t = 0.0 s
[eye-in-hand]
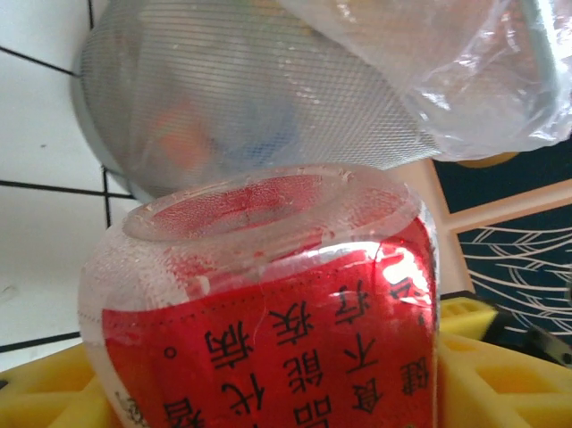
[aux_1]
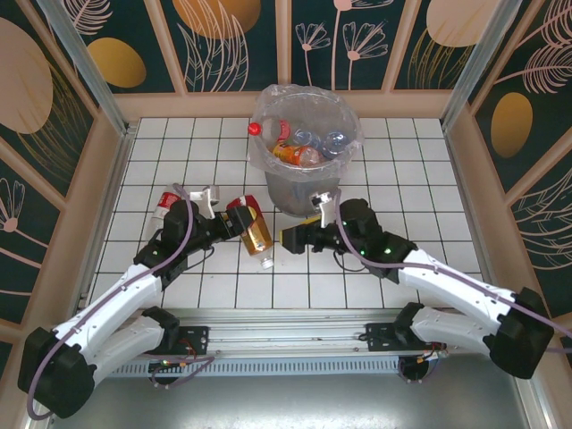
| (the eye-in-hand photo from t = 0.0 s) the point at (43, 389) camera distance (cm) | 6.4 |
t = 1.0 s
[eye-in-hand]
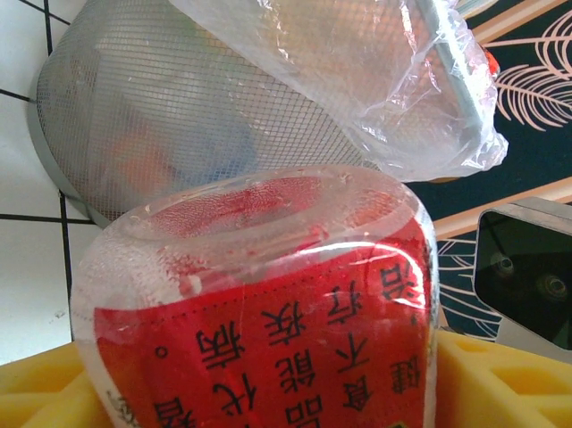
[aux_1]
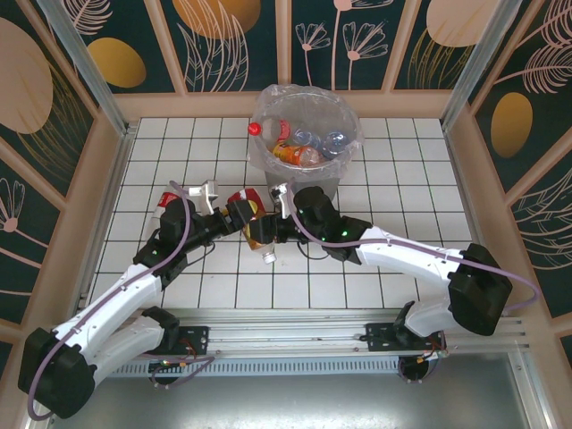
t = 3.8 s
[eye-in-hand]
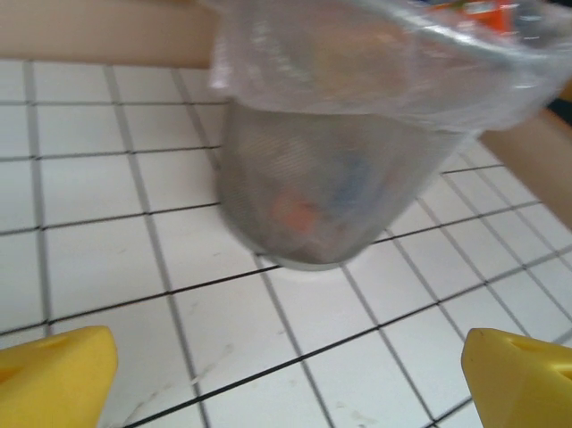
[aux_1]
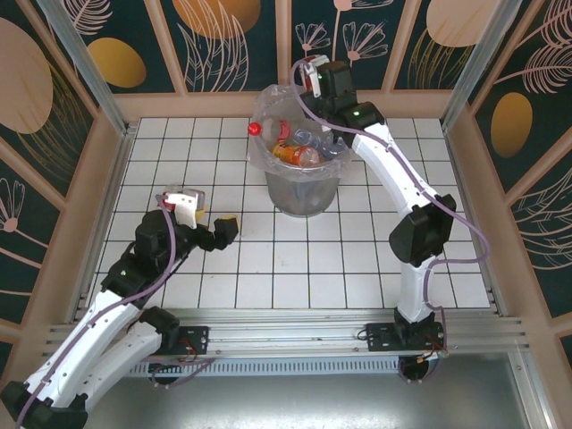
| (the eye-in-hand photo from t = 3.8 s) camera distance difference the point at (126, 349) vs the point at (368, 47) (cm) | 10.6 |
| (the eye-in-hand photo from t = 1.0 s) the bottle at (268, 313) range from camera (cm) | 5.6 |
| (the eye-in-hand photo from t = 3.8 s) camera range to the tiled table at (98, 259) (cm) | 33.9 |
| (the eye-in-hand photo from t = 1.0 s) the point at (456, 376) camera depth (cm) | 7.6 |
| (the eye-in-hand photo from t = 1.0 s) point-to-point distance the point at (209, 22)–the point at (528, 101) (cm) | 73.5 |
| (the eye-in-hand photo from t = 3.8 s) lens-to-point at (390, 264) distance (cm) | 45.0 |
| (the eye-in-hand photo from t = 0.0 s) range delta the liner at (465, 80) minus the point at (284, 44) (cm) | -2.3 |
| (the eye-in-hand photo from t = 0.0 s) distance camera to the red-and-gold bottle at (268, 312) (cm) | 5.0 |
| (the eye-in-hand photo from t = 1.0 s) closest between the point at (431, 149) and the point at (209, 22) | point at (209, 22) |
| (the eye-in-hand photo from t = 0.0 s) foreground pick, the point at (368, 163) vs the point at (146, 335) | point at (146, 335) |
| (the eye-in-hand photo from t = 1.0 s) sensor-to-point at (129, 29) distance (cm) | 19.7 |
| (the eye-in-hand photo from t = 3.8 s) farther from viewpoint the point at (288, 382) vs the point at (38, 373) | point at (288, 382) |
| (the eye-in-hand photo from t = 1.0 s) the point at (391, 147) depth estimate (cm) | 17.6 |
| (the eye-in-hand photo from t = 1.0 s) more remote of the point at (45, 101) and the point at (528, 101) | point at (528, 101) |
